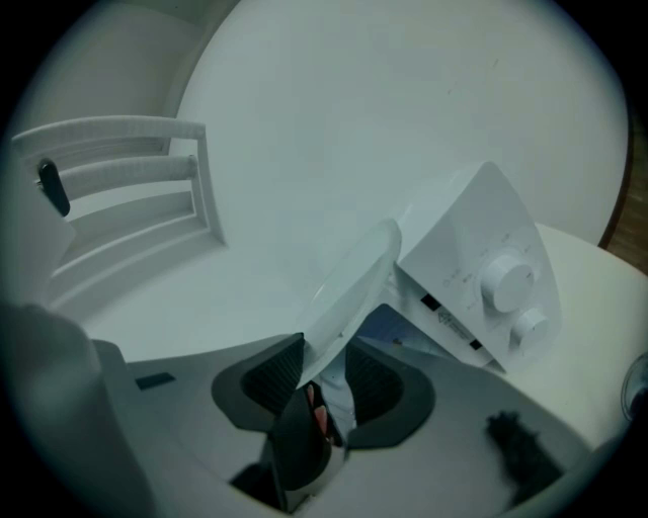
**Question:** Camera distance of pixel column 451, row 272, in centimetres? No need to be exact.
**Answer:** roughly 9 centimetres

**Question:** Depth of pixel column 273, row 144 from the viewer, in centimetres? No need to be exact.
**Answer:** roughly 46 centimetres

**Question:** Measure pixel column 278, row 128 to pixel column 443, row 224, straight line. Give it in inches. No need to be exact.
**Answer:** roughly 24 inches

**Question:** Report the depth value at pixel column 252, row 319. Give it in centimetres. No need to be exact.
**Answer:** roughly 59 centimetres

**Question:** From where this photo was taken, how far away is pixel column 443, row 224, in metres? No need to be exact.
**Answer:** roughly 0.08 metres

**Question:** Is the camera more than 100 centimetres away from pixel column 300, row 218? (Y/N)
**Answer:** N

